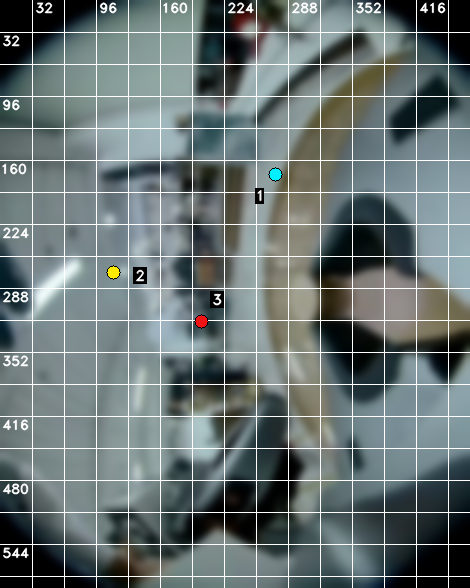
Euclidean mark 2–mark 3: 2.43m.
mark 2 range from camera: 2.58m.
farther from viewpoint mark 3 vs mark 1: Mark 3.
